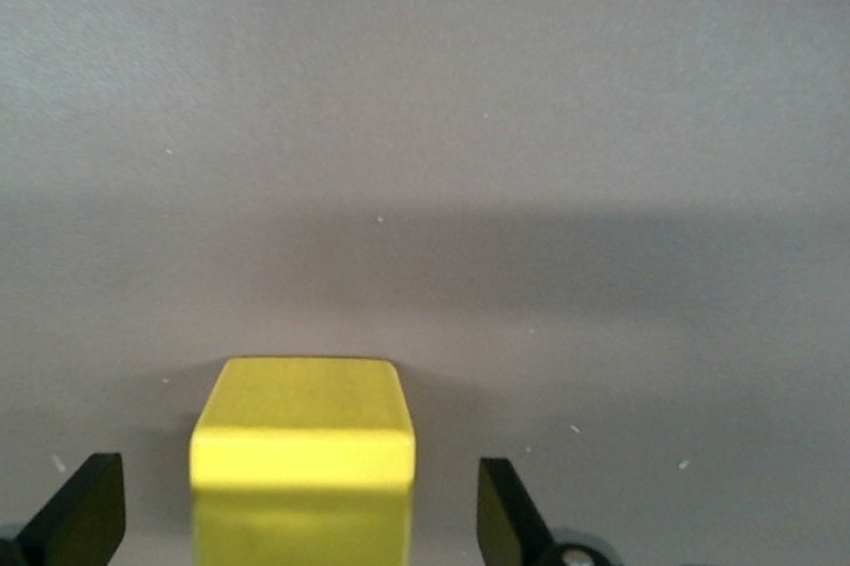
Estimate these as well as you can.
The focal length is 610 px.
**Question:** To line the tool tip up with the yellow block at (303, 441), do you move up or down in the image? Answer in a sentence.
**Answer:** In the wrist camera image, pointing straight at the yellow block at (303, 441) requires the gripper to move up.

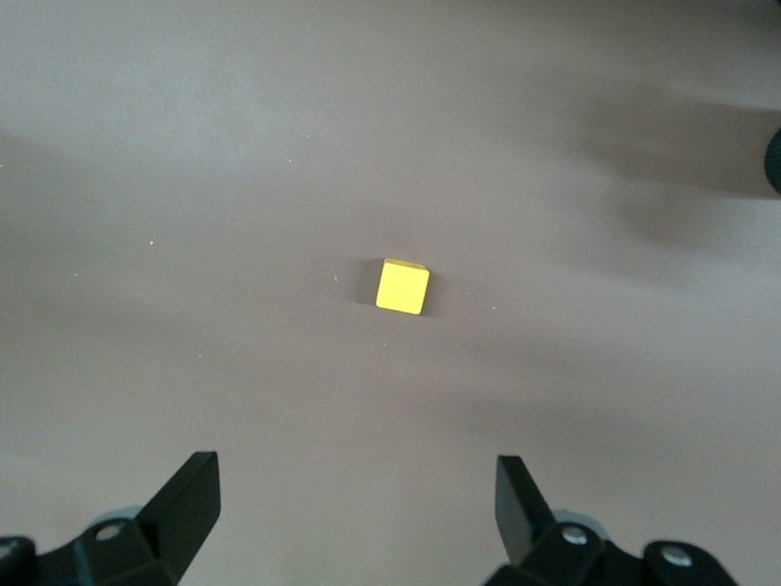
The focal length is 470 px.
**Question:** To line the tool tip up with the yellow block at (405, 280), do you move up or down in the image? Answer in a sentence.
**Answer:** In the wrist camera image, pointing straight at the yellow block at (405, 280) requires the gripper to move up.

